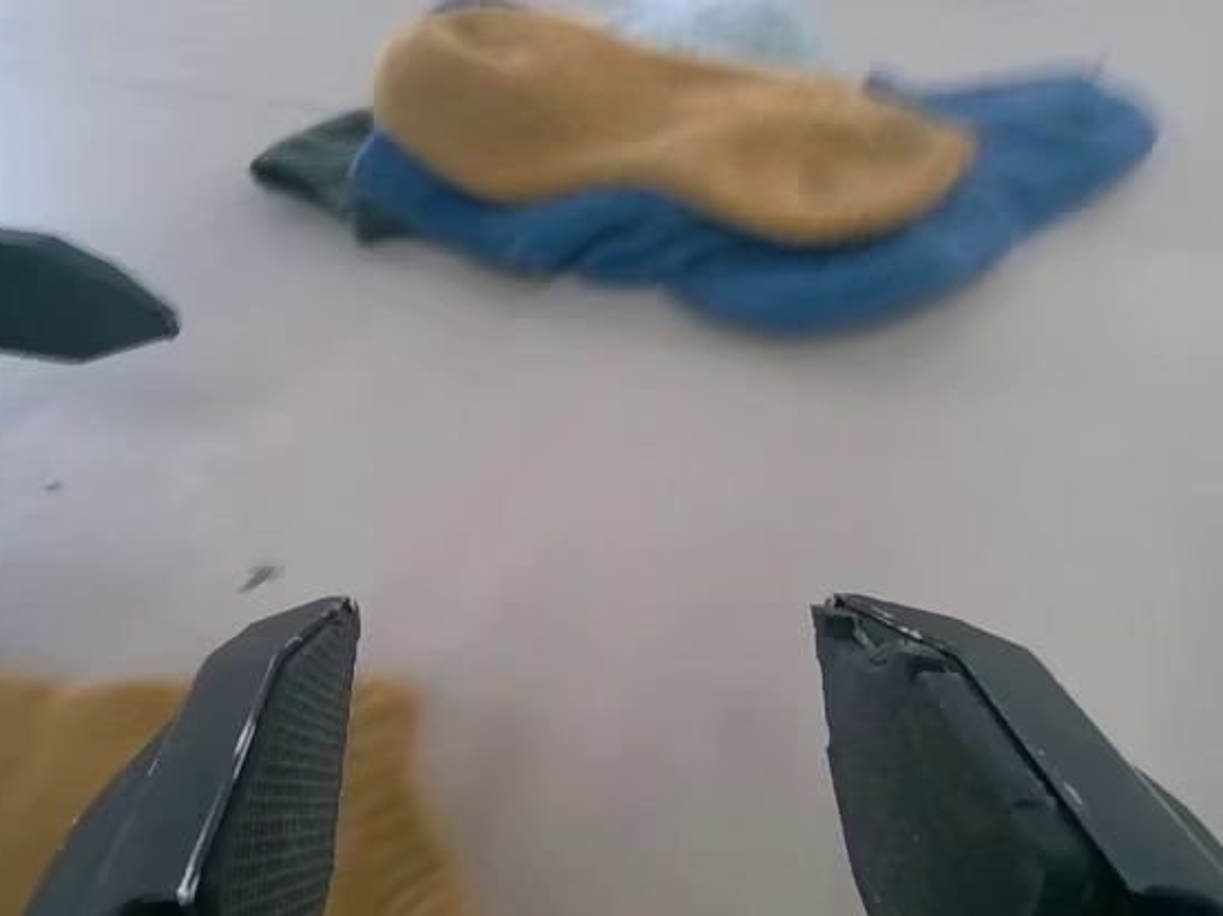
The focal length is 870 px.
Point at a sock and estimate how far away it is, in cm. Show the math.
Pixel: (523, 105)
Edges: (377, 82), (949, 186)
Size in pixels = √((949 − 377)² + (186 − 82)²) = 581 px
Actual size ≈ 17.7 cm
Distance = focal length × actual size / size in pixels = 870 × 17.7 / 581 = 26.5 cm
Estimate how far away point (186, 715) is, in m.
0.07
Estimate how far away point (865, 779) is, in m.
0.09
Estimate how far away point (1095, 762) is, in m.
0.06
